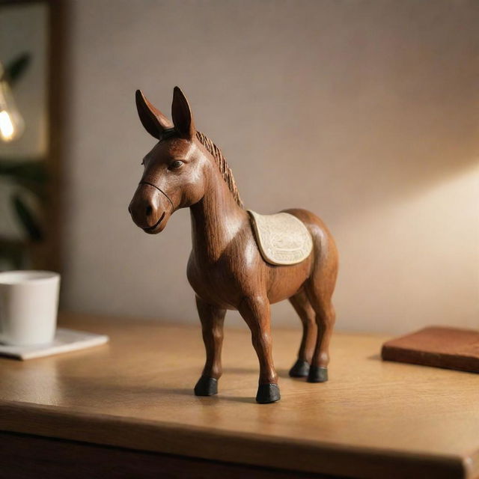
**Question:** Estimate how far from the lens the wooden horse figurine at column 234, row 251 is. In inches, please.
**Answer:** Roughly 38.6 inches from the viewpoint.

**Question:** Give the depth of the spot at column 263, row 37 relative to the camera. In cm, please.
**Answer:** I'd say 137.9 centimetres.

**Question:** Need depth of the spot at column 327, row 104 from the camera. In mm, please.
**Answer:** About 1344 millimetres.

